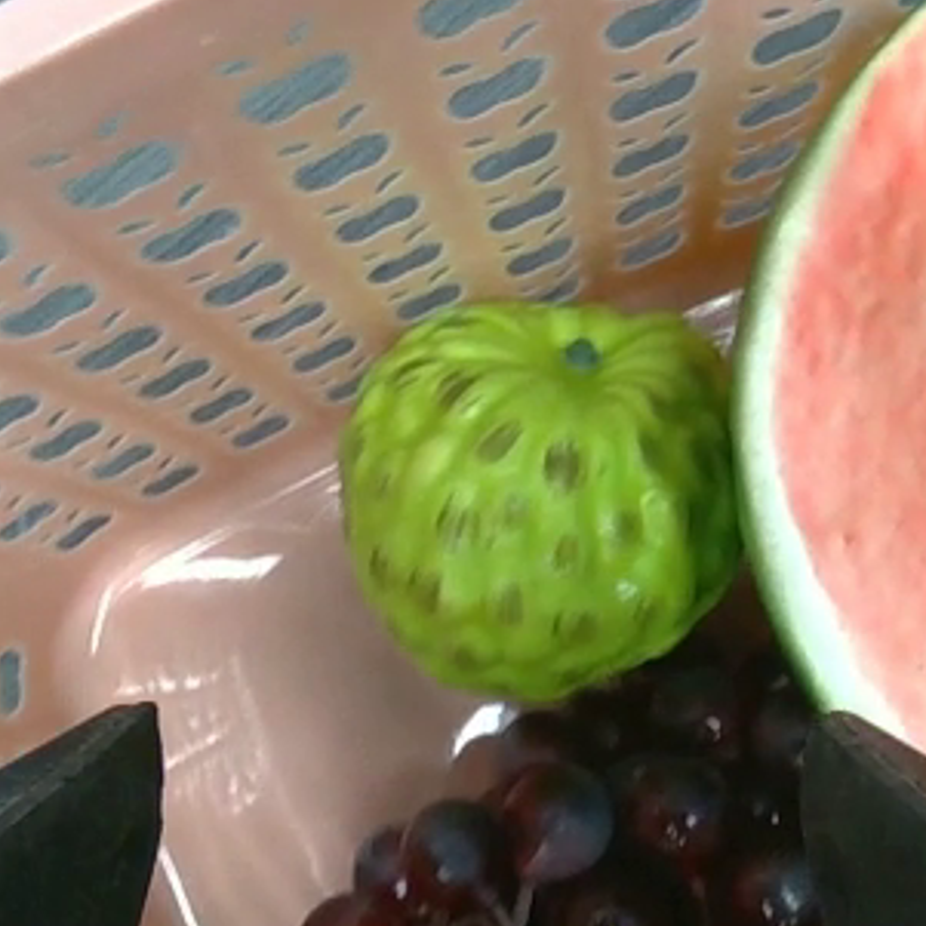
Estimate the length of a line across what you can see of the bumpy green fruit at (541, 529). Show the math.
Real size ~ 6.7 cm
Edge pixels: (528, 303), (551, 703)
Size in the image = sqrt((551 - 528)**2 + (703 - 303)**2) = 401 px
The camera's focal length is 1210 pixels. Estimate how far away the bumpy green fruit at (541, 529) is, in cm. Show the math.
Distance from the camera = focal length * real size / size in the image = 1210 * 6.7 / 401 = 20.2 cm
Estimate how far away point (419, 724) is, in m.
0.276
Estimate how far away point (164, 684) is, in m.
0.282
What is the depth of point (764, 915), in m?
0.206
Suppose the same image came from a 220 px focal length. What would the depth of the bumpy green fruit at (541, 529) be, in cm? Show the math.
Distance from the camera = focal length * real size / size in the image = 220 * 6.7 / 401 = 3.7 cm
